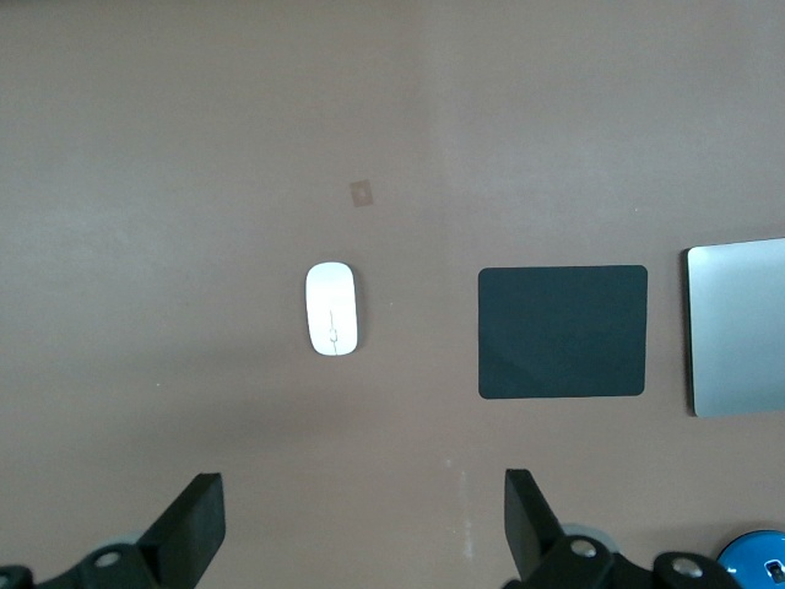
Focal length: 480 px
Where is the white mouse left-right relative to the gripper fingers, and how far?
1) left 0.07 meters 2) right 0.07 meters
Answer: 1) left 0.07 meters
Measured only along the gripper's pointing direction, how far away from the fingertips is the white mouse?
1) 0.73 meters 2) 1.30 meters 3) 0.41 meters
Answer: 3) 0.41 meters
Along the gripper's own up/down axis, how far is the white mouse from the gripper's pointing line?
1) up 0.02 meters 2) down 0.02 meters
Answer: 1) up 0.02 meters
